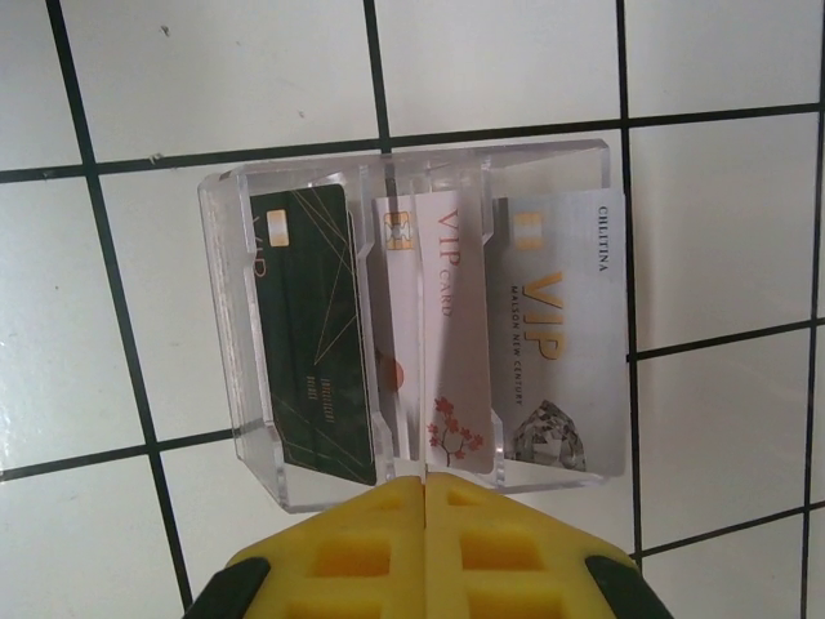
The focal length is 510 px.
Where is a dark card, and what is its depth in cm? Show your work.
Pixel: (304, 261)
Opposite edges: (297, 190), (325, 472)
Size in the image = √((325 − 297)² + (472 − 190)²) = 283 px
Actual size ≈ 8.8 cm
Depth = focal length × actual size / size in the image = 510 × 8.8 / 283 = 15.9 cm
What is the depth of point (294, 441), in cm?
16.3
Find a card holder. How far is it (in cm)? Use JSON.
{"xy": [393, 418], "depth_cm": 15.9}
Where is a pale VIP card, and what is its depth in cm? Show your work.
Pixel: (456, 368)
Opposite edges: (444, 193), (460, 468)
Size in the image = √((460 − 444)² + (468 − 193)²) = 275 px
Actual size ≈ 8.3 cm
Depth = focal length × actual size / size in the image = 510 × 8.3 / 275 = 15.4 cm
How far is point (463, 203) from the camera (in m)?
0.142
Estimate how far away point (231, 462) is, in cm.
19.4
